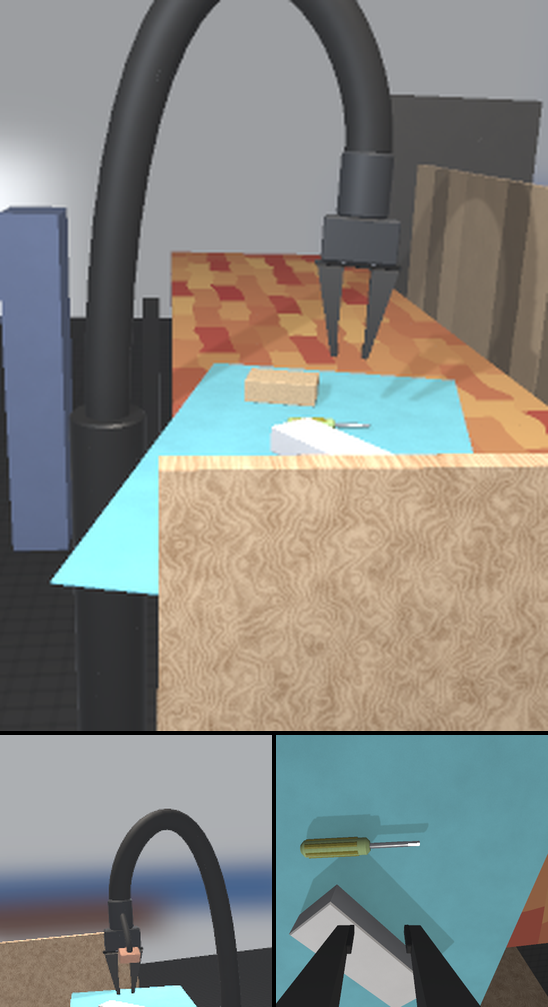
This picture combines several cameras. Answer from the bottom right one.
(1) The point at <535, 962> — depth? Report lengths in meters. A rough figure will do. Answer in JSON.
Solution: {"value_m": 1.64}
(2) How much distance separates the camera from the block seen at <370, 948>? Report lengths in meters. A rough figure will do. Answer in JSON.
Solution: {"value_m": 0.22}
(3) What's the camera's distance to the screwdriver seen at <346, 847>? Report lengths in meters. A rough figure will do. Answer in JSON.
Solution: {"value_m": 0.19}
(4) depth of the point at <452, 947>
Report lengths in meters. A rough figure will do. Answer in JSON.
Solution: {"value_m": 0.28}
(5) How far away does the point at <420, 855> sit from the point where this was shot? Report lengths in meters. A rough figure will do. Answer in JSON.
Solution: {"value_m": 0.22}
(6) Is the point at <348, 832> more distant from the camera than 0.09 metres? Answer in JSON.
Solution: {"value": true}
